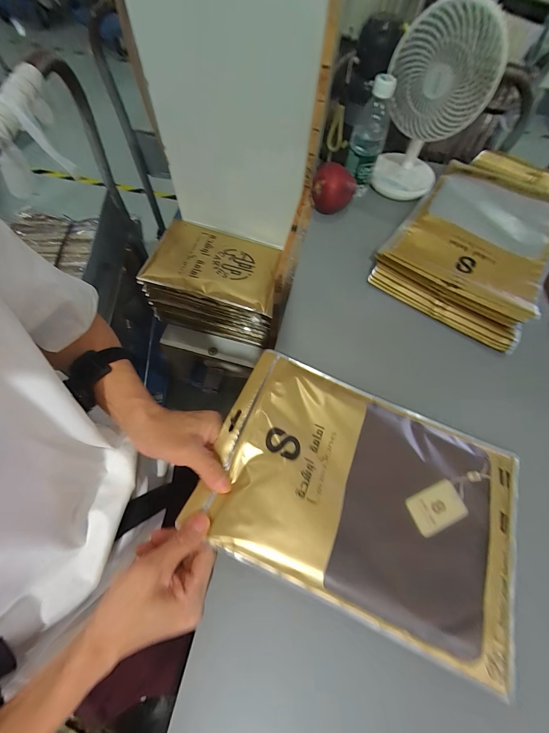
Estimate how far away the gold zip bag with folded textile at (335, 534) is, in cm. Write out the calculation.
Edges: (184, 505), (514, 678)
Physical size: about 42.8 cm
Size in the image = sqrt((514 - 184)^2 + (678 - 505)^2) = 373 px
Focal length: about 280 px
Depth = focal length * physical size / size in the image = 280 * 42.8 / 373 = 32.1 cm
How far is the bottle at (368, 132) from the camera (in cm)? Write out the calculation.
Edges: (394, 77), (356, 193)
Physical size: about 22.4 cm
Size in the image = sqrt((394 - 356)^2 + (193 - 77)^2) = 122 px
Depth = focal length * physical size / size in the image = 280 * 22.4 / 122 = 51.4 cm
